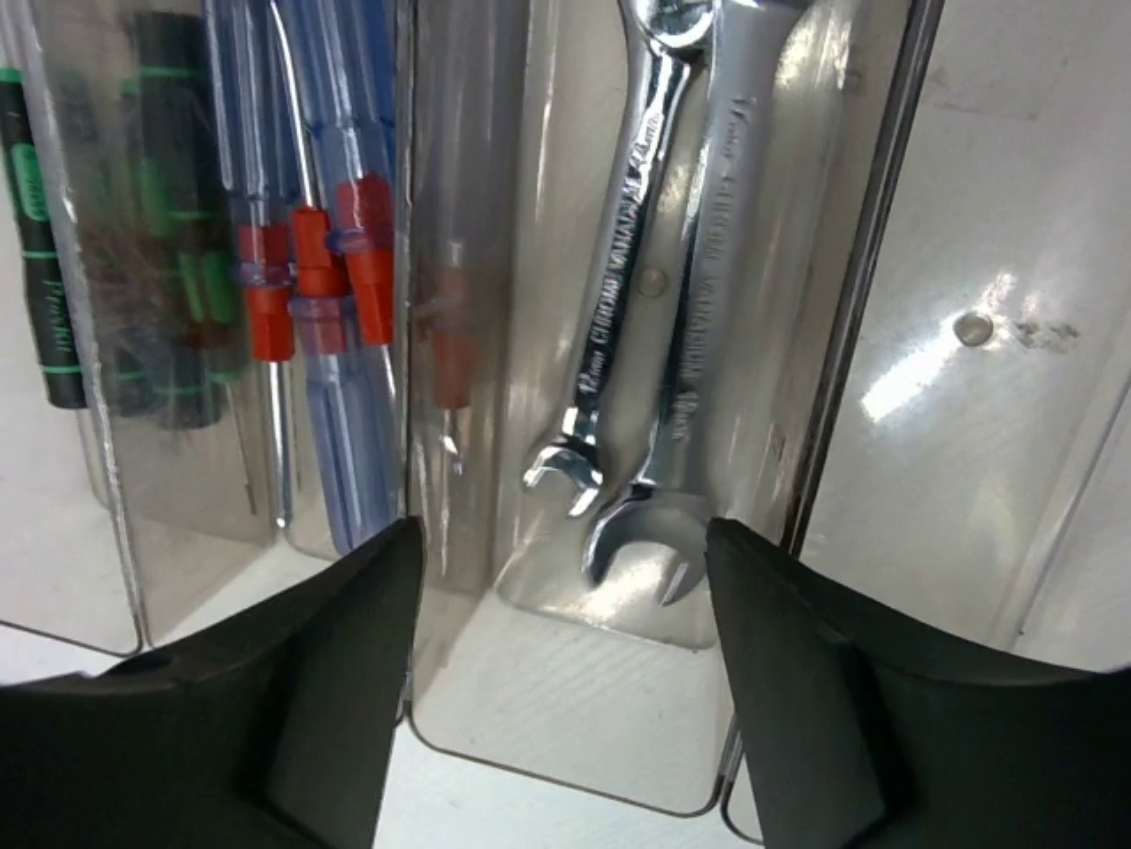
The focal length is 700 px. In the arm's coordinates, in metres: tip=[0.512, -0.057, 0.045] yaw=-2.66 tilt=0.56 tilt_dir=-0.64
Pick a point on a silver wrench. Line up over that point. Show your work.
Silver wrench: at (665, 30)
Spot straight below the gripper: (618, 448)
Error right in the picture ≈ 0.010 m
Error up in the picture ≈ 0.104 m
Picture right, in the arm's axes = (cos(yaw), sin(yaw)) = (cos(-2.66), sin(-2.66)) = (-0.886, -0.463)
Picture up, in the arm's axes = (-sin(yaw), cos(yaw)) = (0.463, -0.886)
Move = error right × picture right + error up × picture up = 0.010 × (-0.886, -0.463) + 0.104 × (0.463, -0.886) = (0.039, -0.097) m
New position = tip + move = (0.512, -0.057) + (0.039, -0.097) = (0.551, -0.154) m
Distance to move = √(0.039² + (-0.097)²) = 0.105 m
Lined up already (within 0.02 m)? 0.105 ≥ 0.02, so no
